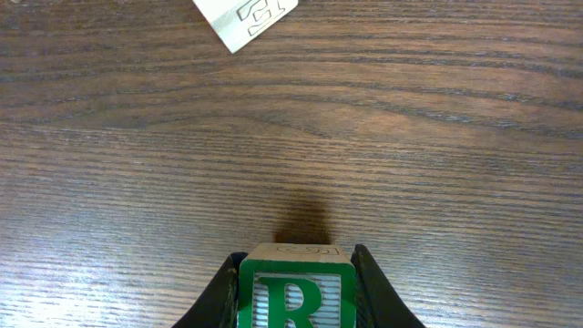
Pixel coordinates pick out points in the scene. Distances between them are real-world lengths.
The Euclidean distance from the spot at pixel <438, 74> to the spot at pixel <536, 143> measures 4.4cm.
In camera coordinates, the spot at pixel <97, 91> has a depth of 11.7cm.
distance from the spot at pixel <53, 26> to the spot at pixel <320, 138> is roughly 11.6cm
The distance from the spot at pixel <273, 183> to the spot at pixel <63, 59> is 9.8cm.
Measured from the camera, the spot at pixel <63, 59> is 11.8cm away.
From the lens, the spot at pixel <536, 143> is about 10.8cm away.
